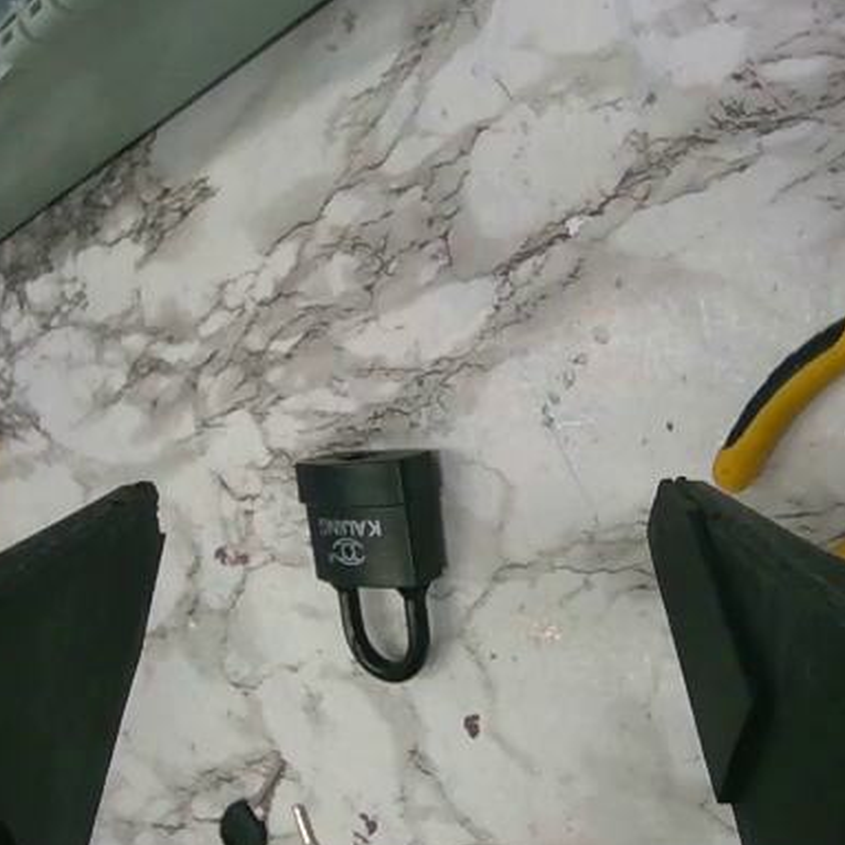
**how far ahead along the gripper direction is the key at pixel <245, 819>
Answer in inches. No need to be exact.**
1 in

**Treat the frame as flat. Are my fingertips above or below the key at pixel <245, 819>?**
above

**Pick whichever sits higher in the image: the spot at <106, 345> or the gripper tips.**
the spot at <106, 345>

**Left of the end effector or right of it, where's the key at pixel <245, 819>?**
left

